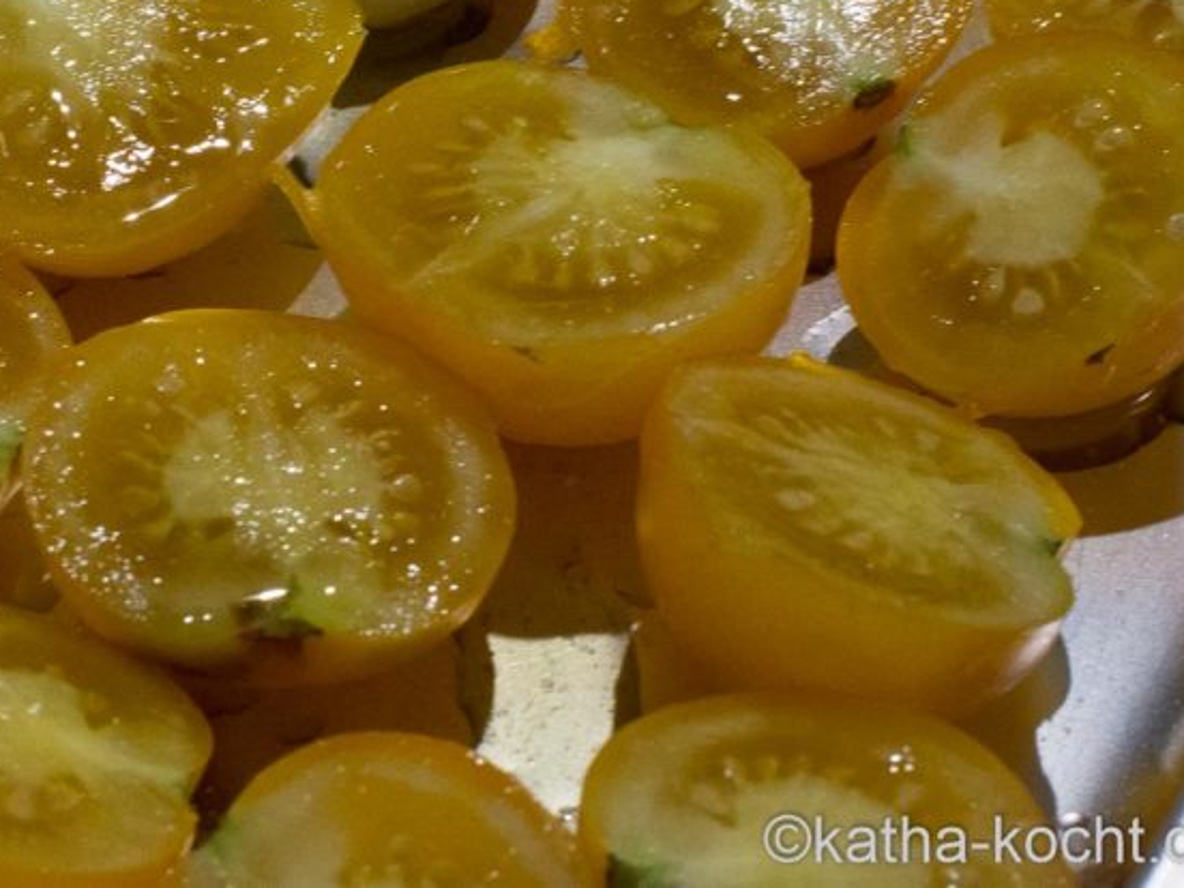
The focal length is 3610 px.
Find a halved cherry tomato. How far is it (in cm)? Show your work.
Position in the image: (558, 241)
Edges: (309, 191), (796, 284)
Span in the image = √((796 - 309)² + (284 - 191)²) = 496 px
True span ≈ 3.5 cm
Distance from the camera = focal length × true span / span in the image = 3610 × 3.5 / 496 = 25.5 cm
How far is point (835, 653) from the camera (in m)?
0.236
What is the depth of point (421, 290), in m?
0.254
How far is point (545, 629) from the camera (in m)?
0.257
